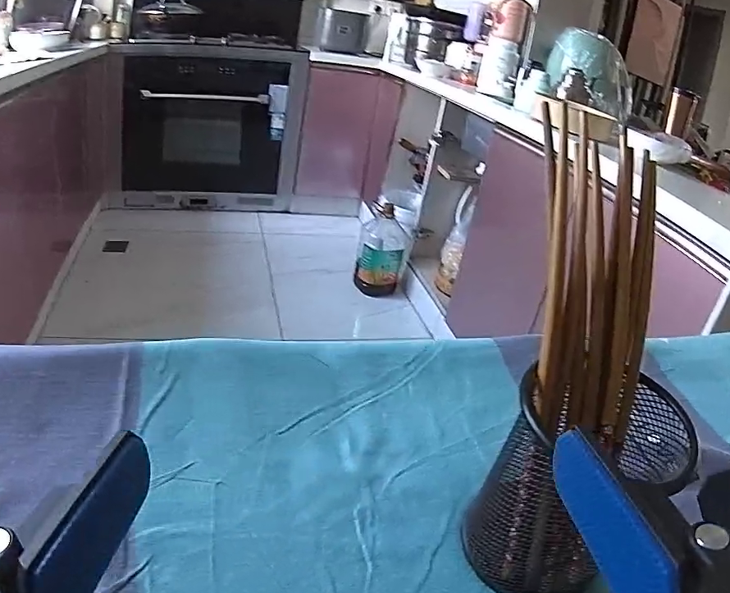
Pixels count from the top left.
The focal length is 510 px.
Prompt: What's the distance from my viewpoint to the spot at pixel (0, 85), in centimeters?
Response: Close to 83.5 centimeters.

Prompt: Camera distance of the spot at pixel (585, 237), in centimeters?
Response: Around 20.8 centimeters.

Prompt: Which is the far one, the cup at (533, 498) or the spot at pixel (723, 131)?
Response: The spot at pixel (723, 131), I'd say.

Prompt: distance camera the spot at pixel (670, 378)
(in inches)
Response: It's roughly 15.1 inches from the lens.

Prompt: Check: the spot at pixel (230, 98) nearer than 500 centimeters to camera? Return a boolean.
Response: true

